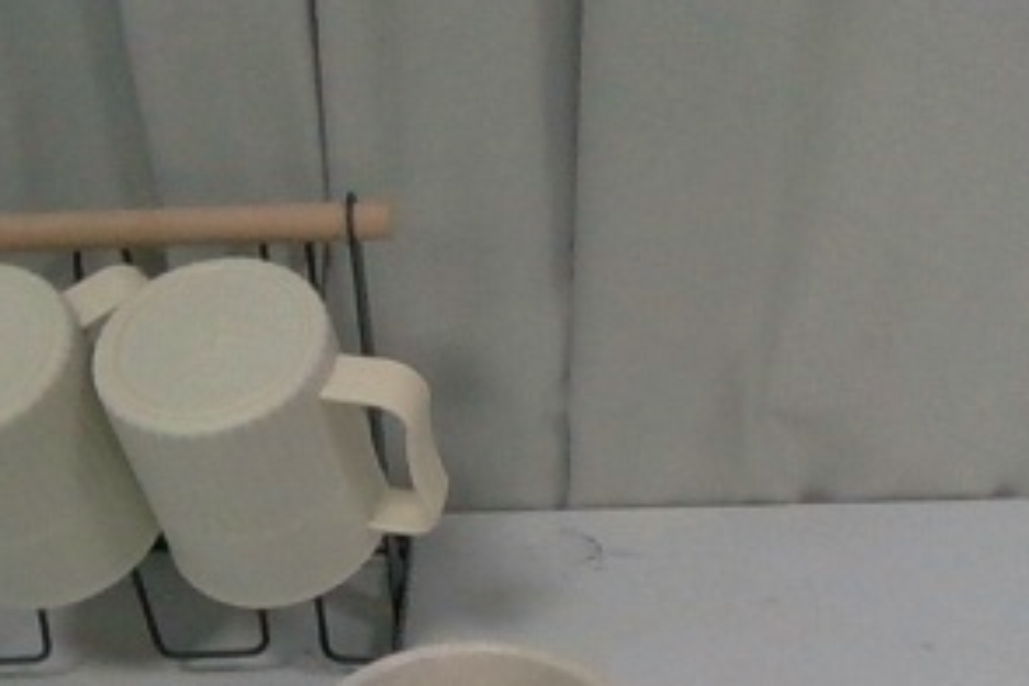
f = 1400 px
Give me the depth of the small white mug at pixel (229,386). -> 425 mm
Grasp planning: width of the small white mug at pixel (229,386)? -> 88 mm
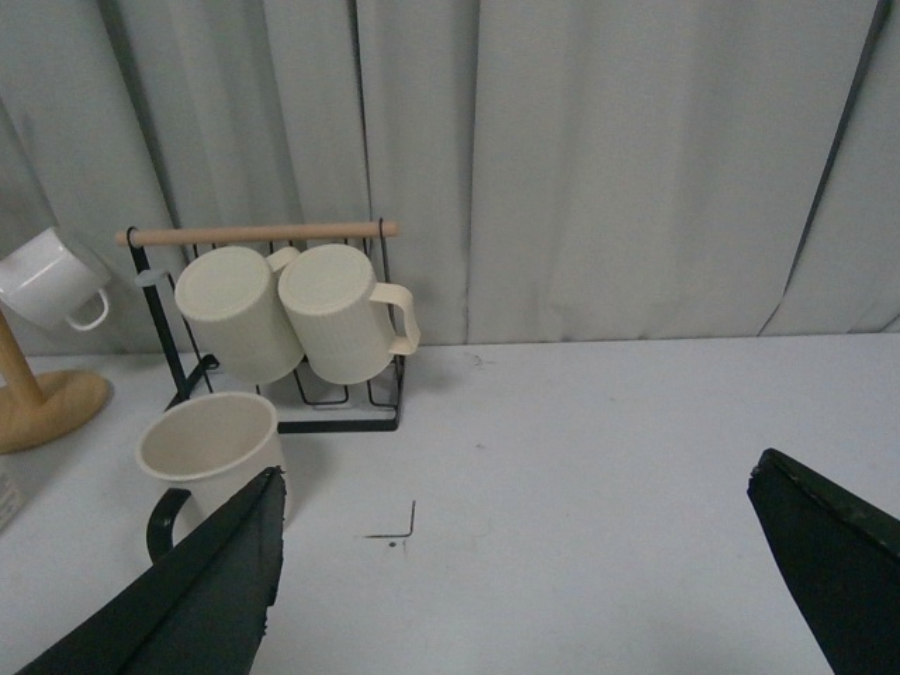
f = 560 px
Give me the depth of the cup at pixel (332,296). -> 425 mm
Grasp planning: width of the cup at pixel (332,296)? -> 89 mm
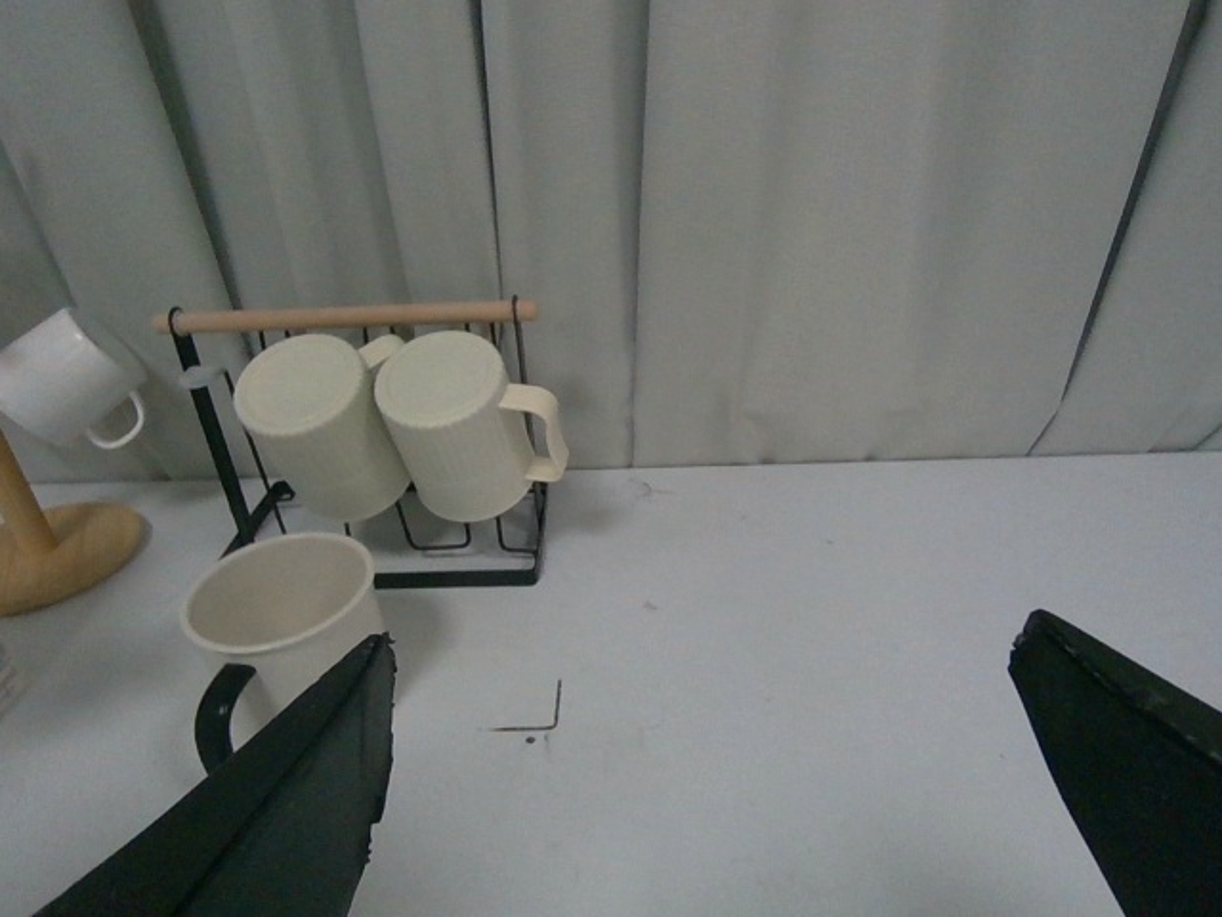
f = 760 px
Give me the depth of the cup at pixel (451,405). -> 423 mm
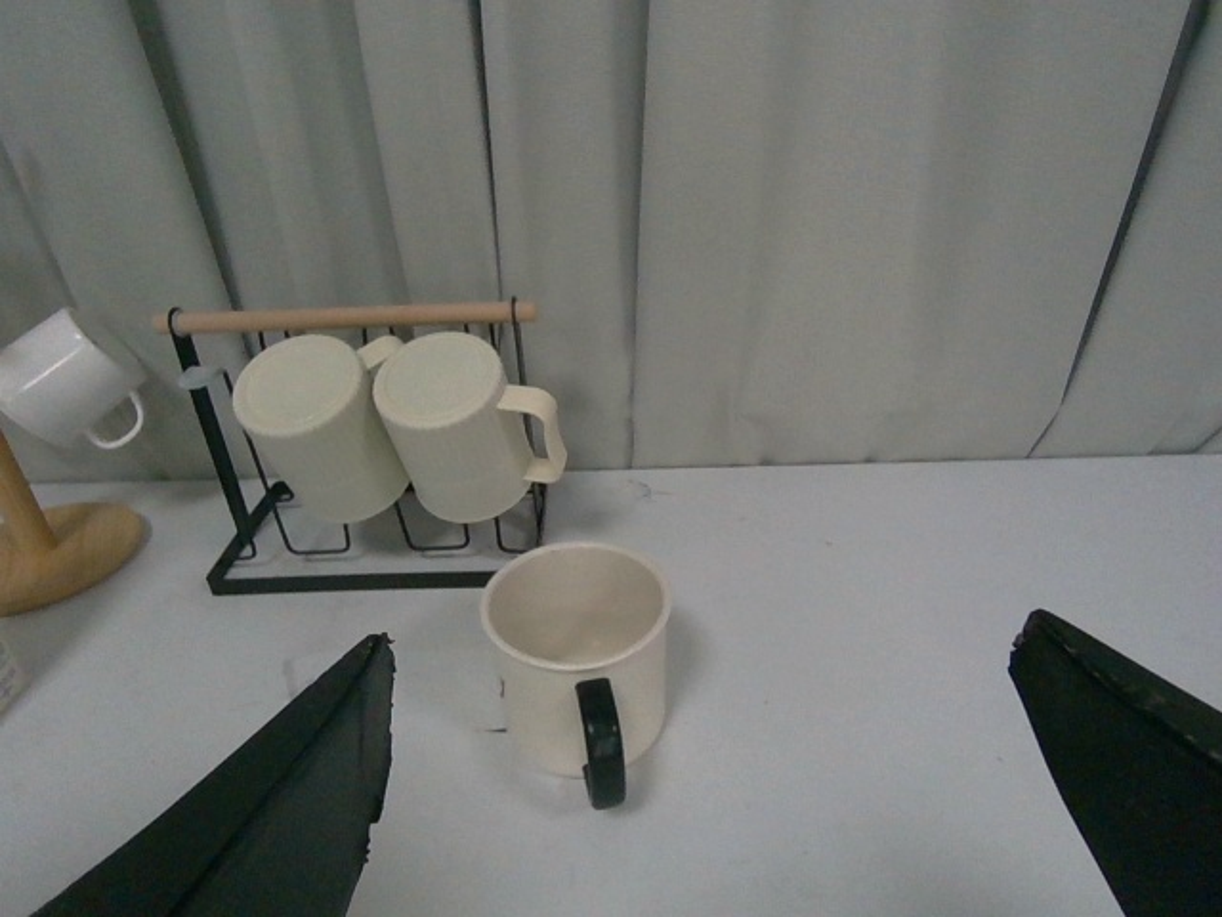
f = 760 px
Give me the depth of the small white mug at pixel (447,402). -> 424 mm
